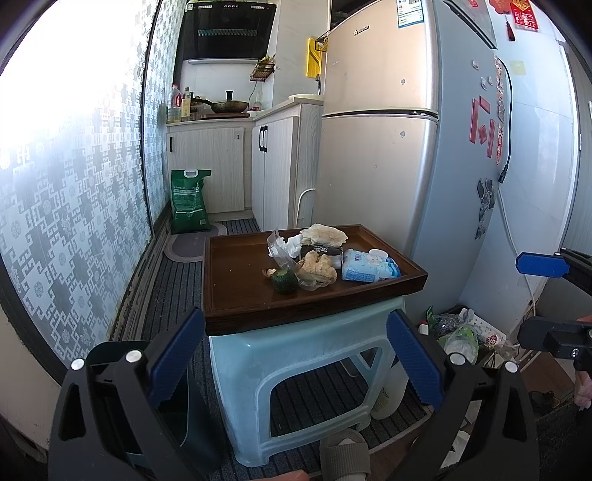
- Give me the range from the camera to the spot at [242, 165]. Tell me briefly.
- I'd say 145.3 cm.
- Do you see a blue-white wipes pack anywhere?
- yes
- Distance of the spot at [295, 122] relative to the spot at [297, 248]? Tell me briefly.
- My estimate is 52.2 cm.
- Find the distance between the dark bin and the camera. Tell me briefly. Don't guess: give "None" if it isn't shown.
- Around 40.5 cm.
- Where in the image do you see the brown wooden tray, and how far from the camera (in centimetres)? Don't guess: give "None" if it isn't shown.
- [237, 266], 29.2 cm
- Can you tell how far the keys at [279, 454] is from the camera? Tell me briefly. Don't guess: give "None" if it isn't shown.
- None
